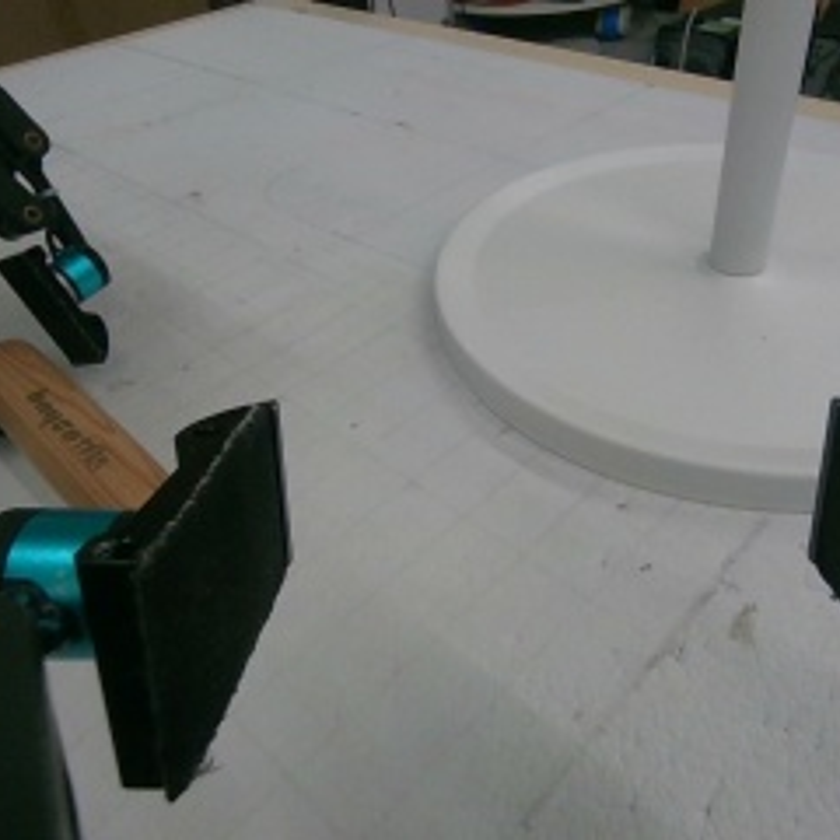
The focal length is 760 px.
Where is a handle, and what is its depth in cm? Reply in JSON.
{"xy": [64, 428], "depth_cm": 19.9}
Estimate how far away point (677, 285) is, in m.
0.252
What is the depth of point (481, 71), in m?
0.469
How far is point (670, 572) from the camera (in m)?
0.177
